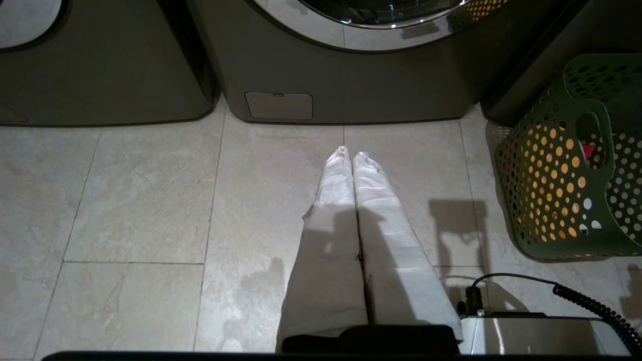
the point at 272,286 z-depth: 28.4 inches
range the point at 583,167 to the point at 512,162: 8.2 inches
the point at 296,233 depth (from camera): 30.4 inches
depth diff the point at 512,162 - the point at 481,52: 4.1 inches
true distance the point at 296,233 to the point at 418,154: 14.8 inches
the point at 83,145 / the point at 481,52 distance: 37.9 inches
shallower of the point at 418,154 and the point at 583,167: the point at 583,167
